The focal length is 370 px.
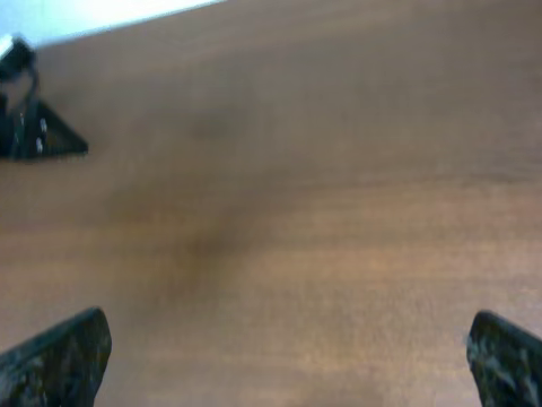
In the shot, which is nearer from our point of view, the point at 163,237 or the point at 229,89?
the point at 163,237

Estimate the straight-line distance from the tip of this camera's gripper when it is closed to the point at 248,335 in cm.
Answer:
30.9

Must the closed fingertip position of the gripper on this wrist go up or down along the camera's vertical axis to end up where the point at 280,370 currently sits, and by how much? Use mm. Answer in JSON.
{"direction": "down", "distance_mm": 129}

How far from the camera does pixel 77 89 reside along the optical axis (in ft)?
2.228

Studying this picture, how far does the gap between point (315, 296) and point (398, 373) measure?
104 mm

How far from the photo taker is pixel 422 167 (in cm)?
40.4

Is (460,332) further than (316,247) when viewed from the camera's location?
No

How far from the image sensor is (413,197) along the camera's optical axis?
392 mm

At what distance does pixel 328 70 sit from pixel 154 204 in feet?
0.995

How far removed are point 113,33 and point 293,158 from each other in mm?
509

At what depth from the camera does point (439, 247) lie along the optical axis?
0.362 metres

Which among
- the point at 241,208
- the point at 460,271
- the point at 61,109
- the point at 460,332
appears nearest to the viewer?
the point at 460,332

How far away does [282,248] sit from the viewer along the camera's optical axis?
0.415 metres

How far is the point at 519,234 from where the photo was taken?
0.343 metres

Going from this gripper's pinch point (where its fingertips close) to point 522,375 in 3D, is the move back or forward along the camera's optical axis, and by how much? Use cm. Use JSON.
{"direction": "back", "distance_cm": 2.2}

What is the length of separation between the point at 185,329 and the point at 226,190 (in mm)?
173

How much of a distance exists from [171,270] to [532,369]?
1.375 feet

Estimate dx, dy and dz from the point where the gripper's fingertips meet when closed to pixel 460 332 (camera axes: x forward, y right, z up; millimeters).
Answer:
(229, 168, -83)

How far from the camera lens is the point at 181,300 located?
0.427m

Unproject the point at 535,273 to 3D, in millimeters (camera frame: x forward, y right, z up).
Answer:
(325, 245, -64)

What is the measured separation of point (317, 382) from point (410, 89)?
35.7cm

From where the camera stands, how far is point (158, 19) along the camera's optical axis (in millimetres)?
699

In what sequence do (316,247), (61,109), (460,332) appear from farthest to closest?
(61,109) > (316,247) > (460,332)

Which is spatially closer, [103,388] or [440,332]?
[440,332]

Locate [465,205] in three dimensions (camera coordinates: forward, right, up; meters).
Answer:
(0.371, 0.203, -0.002)

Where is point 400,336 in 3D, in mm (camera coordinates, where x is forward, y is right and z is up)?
(339, 122, -125)

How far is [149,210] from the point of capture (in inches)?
19.68
